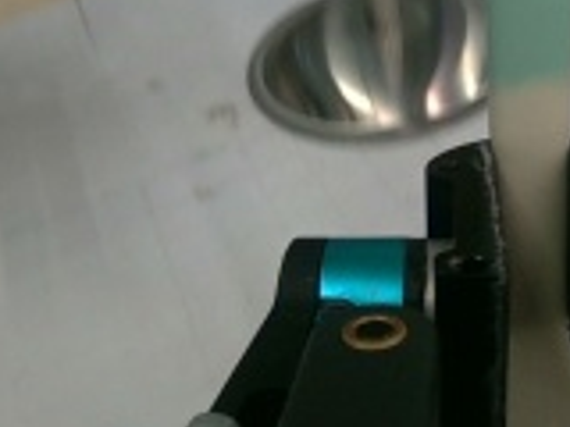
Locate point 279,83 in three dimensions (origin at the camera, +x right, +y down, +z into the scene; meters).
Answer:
(-0.001, -0.066, 0.399)

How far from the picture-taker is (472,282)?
0.07 metres

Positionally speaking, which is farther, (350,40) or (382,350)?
(350,40)

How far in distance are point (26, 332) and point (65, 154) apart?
0.11m

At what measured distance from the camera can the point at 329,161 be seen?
1.166 ft

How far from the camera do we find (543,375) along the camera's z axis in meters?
0.10

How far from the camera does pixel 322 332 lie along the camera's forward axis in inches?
2.67

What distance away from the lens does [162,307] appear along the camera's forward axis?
31.9 cm

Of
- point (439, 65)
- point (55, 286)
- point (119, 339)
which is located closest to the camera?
point (119, 339)

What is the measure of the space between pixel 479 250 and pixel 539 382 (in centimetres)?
3.2

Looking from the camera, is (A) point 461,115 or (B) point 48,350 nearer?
(B) point 48,350

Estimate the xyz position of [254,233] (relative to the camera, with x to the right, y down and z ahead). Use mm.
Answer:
(-11, 8, 335)

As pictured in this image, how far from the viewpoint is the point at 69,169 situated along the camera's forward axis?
397 mm

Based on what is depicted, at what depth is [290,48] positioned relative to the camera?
1.364 feet

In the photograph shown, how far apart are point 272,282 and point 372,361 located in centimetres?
25.1

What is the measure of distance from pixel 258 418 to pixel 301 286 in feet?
0.06

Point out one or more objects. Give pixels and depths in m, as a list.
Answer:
- blade (532,136): 0.091 m

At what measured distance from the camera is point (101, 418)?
29.0cm
